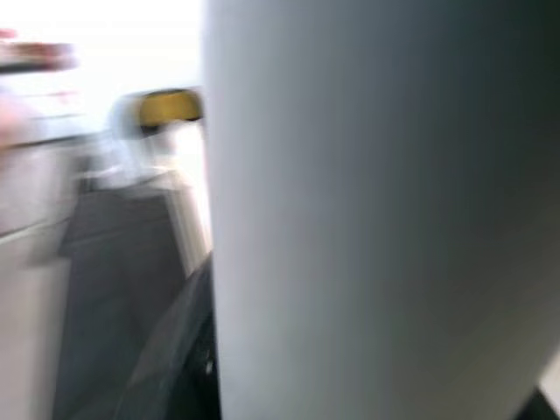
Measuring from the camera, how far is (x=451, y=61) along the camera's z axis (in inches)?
1.60

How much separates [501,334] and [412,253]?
2.2cm

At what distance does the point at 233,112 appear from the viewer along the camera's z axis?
0.050m

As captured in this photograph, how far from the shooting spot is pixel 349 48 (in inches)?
1.68

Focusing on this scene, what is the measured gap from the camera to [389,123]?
4.4 cm

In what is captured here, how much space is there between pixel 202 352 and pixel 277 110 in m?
0.045

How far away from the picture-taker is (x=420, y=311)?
0.166ft

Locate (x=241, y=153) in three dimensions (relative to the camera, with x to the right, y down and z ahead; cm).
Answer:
(-0.6, -0.8, 5.1)

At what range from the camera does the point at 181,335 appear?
66 millimetres

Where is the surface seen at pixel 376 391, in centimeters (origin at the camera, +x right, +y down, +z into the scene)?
(1.6, 3.0, 5.8)

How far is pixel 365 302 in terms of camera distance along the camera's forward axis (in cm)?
5.1

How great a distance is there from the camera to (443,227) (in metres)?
0.046

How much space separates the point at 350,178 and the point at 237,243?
21 millimetres

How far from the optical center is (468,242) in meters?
0.047

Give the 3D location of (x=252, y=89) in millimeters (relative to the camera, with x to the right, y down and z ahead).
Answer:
(-4, -16, 48)

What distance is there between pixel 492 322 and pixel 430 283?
0.045 ft
